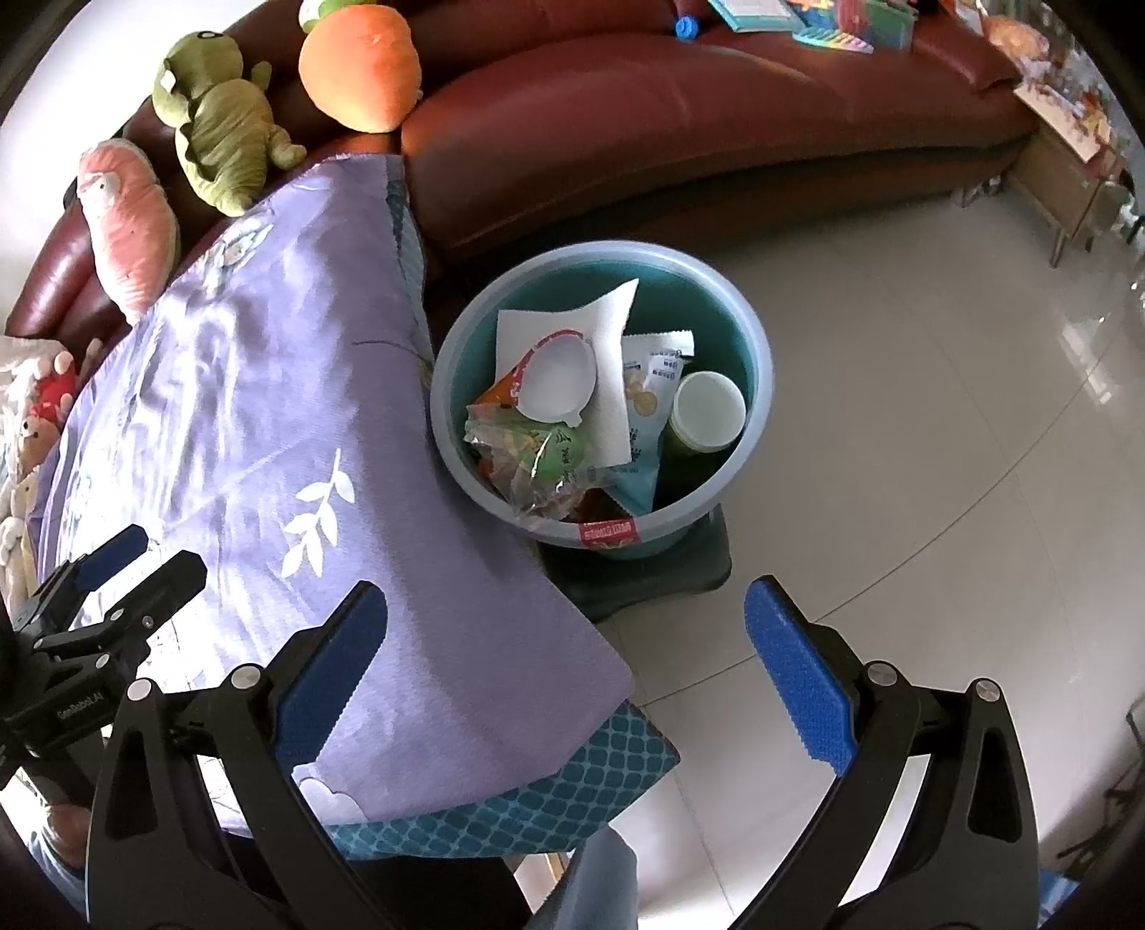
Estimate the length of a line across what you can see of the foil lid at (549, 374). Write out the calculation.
Physical size ~ 5.7 cm
Edge pixels: (515, 368), (596, 384)
Size in pixels = sqrt((596 - 515)**2 + (384 - 368)**2) = 83 px
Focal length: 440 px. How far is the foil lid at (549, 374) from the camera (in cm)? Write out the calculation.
Distance = focal length * physical size / size in pixels = 440 * 5.7 / 83 = 30.2 cm
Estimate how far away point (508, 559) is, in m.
0.26
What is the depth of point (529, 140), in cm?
46.5
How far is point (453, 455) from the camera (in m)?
0.28
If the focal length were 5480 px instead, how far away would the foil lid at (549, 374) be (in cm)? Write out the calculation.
Distance = focal length * physical size / size in pixels = 5480 * 5.7 / 83 = 376.3 cm
